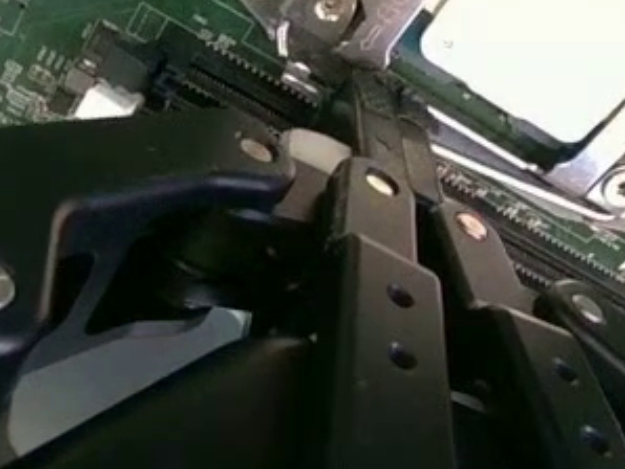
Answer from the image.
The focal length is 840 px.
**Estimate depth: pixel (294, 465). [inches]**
2.9

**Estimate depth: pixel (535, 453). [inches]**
3.3

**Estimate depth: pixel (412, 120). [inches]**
5.7

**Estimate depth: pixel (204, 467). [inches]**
2.8

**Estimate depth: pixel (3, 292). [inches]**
2.8

